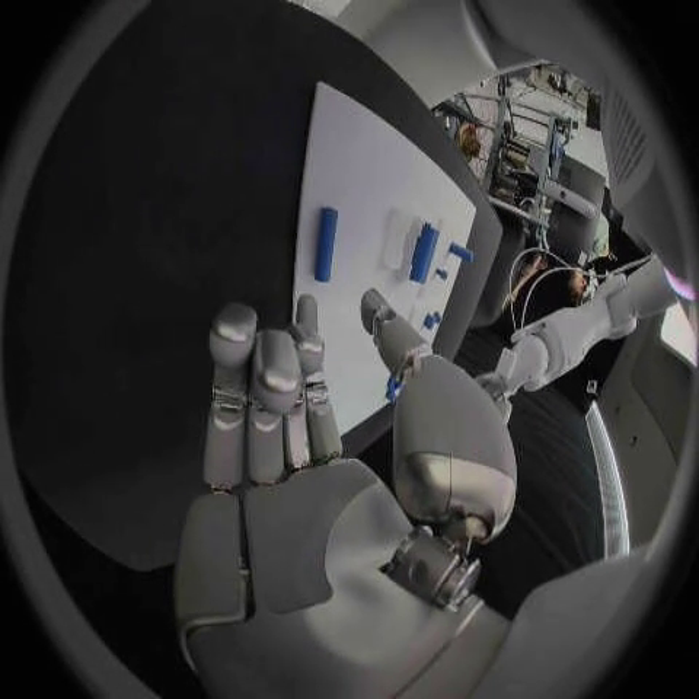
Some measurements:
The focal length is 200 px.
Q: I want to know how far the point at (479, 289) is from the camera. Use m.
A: Roughly 0.611 m from the viewpoint.
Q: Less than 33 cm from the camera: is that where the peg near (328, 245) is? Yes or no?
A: Yes
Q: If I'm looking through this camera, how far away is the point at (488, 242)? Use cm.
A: Maybe 46.7 cm.
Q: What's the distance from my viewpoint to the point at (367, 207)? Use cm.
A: Roughly 17.3 cm from the viewpoint.
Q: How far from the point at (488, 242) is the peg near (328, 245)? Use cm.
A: Estimated: 58.9 cm.
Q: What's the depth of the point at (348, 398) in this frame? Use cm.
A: I'd estimate 31.7 cm.
